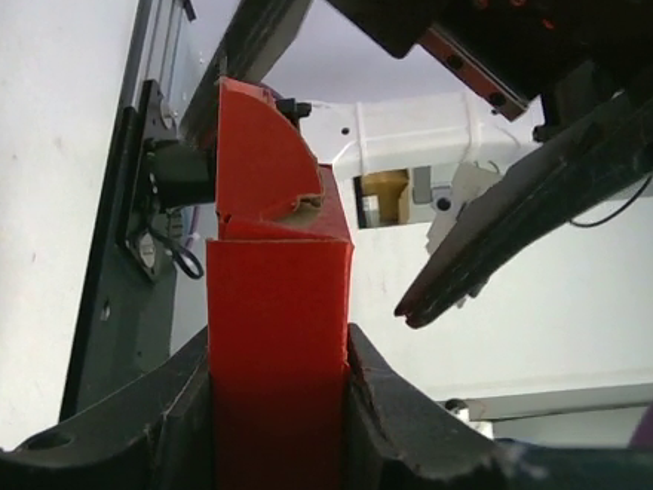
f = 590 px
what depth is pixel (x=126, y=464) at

0.057 meters

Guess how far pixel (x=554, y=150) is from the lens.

0.165 meters

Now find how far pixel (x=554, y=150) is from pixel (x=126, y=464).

0.144 meters

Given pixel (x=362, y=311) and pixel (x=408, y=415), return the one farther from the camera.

Pixel (x=362, y=311)

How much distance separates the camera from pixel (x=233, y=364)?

0.104 meters

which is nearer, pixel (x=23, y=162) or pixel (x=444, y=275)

Pixel (x=444, y=275)

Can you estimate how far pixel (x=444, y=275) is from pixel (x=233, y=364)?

0.085 meters

